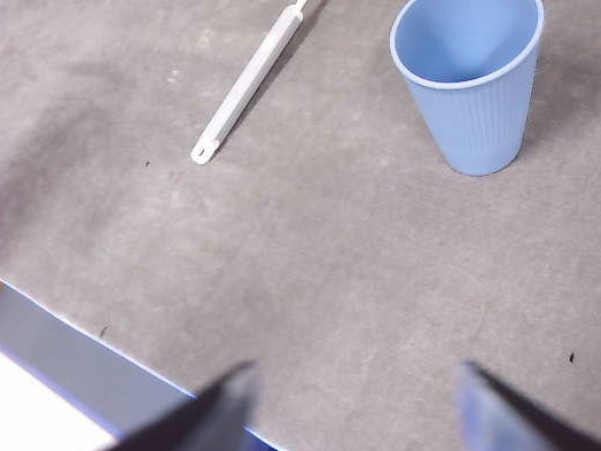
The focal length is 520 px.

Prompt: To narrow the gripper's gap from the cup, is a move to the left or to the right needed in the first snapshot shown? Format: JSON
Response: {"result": "right"}

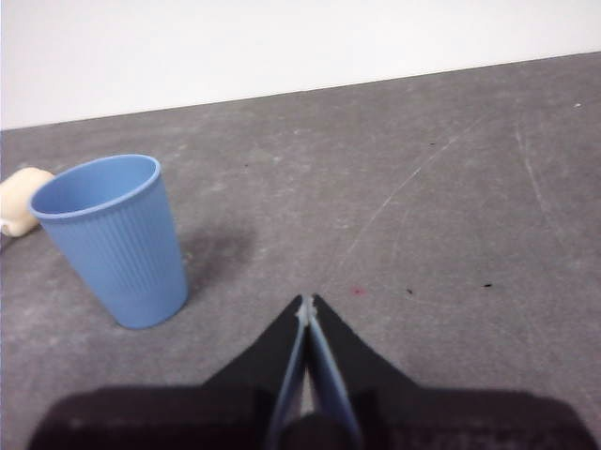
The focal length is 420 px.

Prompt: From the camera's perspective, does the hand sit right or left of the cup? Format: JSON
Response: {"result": "right"}

